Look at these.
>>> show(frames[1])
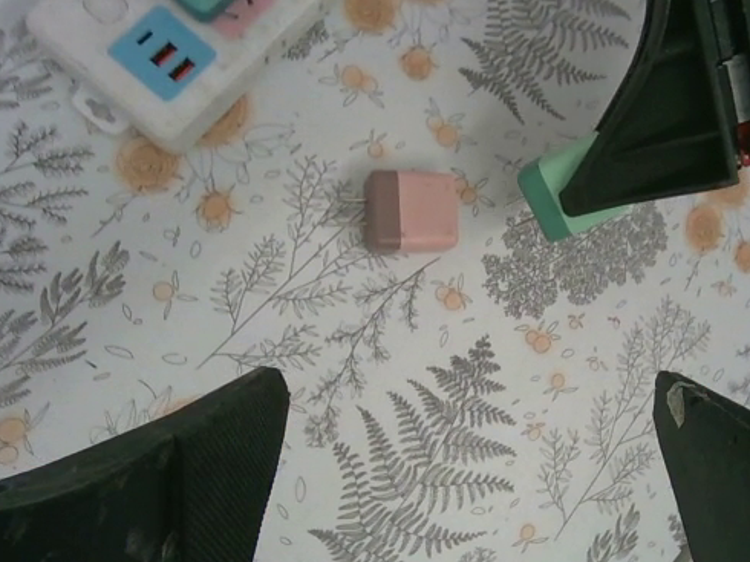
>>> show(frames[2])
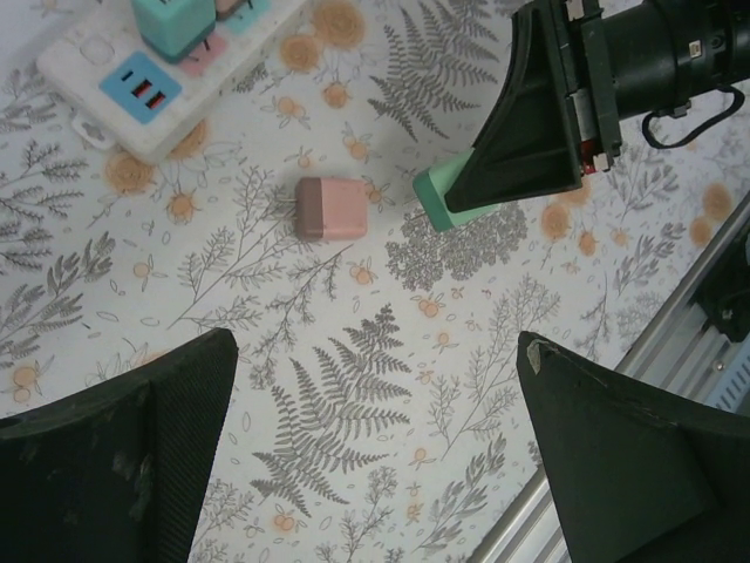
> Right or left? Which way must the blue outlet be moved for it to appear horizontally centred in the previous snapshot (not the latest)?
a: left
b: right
b
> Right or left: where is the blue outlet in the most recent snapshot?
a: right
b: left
b
